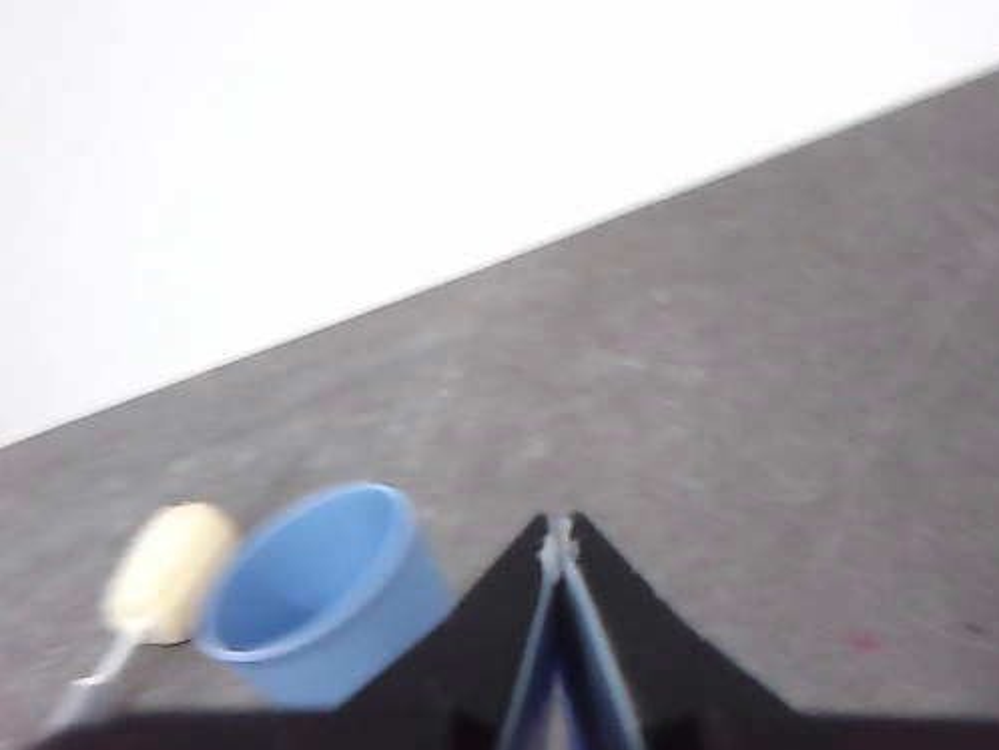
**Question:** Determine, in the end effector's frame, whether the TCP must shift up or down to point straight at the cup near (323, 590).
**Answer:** down

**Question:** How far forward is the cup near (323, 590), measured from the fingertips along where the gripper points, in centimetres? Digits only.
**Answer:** 18.5

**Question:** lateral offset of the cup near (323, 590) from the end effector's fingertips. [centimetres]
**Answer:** left: 9.2

